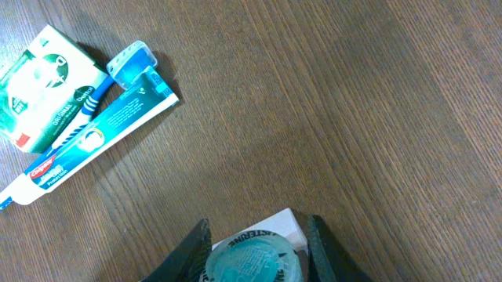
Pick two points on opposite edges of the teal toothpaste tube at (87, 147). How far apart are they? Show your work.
Actual span ≈ 14.5 cm
Edge pixels: (21, 204), (165, 82)
Span in pixels = √((165 − 21)² + (204 − 82)²) = 189 px
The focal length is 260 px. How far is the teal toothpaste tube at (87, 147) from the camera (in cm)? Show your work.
Depth = focal length × actual span ÷ span in pixels = 260 × 14.5 ÷ 189 = 19.9 cm
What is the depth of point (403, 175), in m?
0.190
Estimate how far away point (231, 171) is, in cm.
20.0
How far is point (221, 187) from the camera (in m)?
0.199
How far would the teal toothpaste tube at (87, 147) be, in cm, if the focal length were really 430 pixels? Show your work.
Depth = focal length × actual span ÷ span in pixels = 430 × 14.5 ÷ 189 = 33.0 cm
